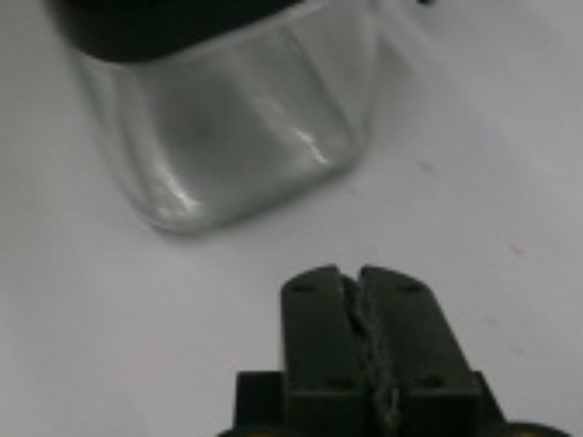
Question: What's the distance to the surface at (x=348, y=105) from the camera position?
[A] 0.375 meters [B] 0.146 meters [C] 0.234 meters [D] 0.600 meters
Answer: [C] 0.234 meters

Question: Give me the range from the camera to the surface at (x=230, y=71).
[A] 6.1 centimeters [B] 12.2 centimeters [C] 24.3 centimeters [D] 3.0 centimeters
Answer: [C] 24.3 centimeters

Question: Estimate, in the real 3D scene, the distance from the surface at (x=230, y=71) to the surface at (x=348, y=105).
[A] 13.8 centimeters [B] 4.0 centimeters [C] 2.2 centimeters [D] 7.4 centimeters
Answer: [B] 4.0 centimeters

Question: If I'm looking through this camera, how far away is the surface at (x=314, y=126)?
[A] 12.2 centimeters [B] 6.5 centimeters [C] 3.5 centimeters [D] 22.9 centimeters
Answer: [D] 22.9 centimeters

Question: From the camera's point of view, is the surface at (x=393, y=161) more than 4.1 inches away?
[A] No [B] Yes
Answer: [B] Yes

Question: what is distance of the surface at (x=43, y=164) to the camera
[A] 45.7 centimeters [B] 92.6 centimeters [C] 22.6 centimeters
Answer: [C] 22.6 centimeters

